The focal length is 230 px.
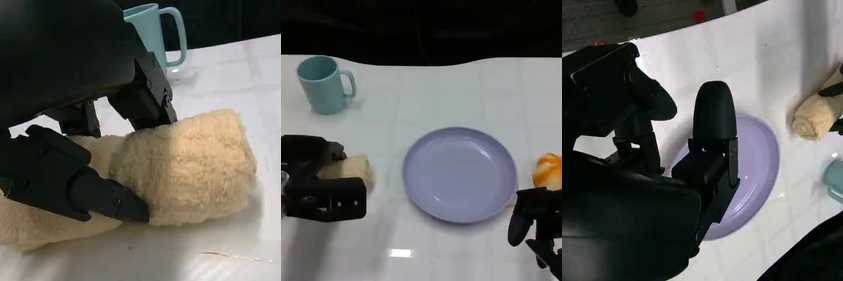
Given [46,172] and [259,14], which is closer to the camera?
[46,172]

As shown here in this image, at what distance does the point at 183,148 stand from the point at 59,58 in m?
0.078

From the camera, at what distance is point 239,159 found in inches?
4.63

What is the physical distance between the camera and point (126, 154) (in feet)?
0.418

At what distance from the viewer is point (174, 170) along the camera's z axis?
11.8 cm

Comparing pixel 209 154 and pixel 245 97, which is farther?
pixel 245 97

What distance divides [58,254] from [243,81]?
0.260 m

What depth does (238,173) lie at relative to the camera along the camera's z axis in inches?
4.61

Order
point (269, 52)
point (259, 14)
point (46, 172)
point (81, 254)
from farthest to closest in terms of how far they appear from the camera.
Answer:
1. point (259, 14)
2. point (269, 52)
3. point (81, 254)
4. point (46, 172)

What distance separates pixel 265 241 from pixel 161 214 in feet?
0.188

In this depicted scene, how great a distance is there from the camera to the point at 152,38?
27.1 cm

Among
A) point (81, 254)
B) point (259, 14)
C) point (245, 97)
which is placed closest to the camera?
point (81, 254)

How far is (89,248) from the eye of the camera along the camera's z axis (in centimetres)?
14.9

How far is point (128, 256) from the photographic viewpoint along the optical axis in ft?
0.449

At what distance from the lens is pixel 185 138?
123 millimetres

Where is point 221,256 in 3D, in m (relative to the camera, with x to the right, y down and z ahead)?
(0.043, 0.063, 0.123)

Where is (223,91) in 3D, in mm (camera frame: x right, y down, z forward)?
(97, -58, 269)

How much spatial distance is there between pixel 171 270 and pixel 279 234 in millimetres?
62

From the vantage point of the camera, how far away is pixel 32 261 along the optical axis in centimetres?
15.2

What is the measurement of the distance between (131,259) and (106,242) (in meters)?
0.022

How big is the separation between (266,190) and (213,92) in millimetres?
154

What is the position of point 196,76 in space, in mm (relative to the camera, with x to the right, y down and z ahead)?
(78, -91, 325)

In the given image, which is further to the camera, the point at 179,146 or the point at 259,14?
the point at 259,14
